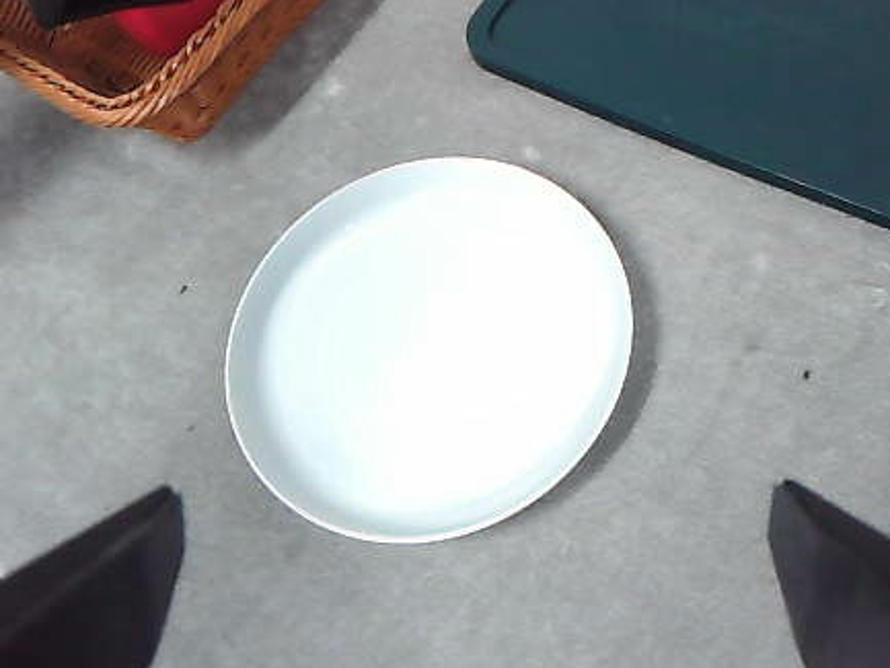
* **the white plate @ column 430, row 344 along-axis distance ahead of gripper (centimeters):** 27.9
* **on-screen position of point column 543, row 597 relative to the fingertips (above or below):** below
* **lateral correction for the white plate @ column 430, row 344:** left
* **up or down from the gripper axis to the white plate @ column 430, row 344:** down
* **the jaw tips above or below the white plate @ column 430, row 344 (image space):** below
